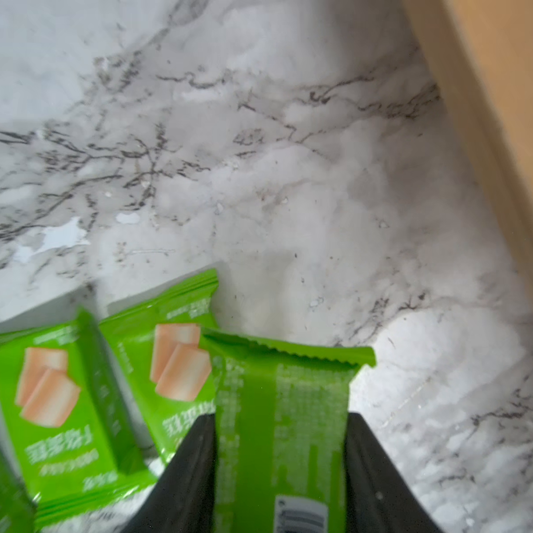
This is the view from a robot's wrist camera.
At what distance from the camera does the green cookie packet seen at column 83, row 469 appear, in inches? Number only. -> 4.9
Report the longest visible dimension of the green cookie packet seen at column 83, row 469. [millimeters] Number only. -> 77
